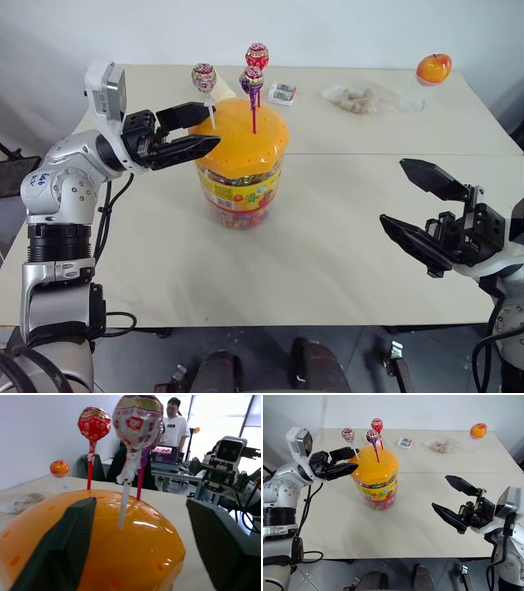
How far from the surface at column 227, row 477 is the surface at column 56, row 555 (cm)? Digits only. 32.2
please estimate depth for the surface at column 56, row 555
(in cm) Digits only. 5.7
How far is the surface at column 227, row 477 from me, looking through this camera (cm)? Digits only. 29.7
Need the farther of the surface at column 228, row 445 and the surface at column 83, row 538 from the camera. surface at column 228, row 445
